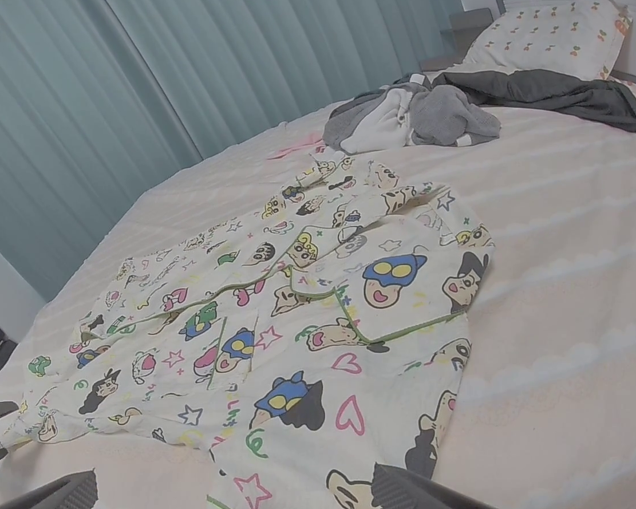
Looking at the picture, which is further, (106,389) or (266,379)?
(106,389)

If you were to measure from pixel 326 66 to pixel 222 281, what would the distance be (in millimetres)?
1544

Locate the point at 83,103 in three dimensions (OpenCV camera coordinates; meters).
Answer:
(-1.180, -0.917, 1.247)

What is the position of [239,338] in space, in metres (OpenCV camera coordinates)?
(-0.073, 0.078, 0.265)

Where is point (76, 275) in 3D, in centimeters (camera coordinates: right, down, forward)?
(-73.7, 3.0, 72.0)

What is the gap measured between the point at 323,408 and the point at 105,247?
0.968m

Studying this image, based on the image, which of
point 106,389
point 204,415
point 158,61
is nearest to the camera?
point 204,415

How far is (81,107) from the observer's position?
49.22 inches

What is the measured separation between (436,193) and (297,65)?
1448 mm

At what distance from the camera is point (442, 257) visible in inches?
9.65

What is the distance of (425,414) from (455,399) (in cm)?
2.6

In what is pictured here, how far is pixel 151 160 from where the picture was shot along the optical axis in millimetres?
1511

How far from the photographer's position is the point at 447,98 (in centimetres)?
50.0

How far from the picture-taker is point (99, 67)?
1.195m

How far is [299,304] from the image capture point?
28.1cm

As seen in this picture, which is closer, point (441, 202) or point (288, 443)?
point (288, 443)

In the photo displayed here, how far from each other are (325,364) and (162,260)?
409 millimetres

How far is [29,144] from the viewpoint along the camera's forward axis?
1.210m

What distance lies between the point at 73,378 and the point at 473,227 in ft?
1.639

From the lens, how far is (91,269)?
68.7 cm

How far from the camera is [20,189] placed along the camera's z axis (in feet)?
4.243

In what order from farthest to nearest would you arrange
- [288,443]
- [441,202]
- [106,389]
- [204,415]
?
[441,202]
[106,389]
[204,415]
[288,443]

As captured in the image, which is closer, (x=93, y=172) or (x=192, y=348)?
(x=192, y=348)
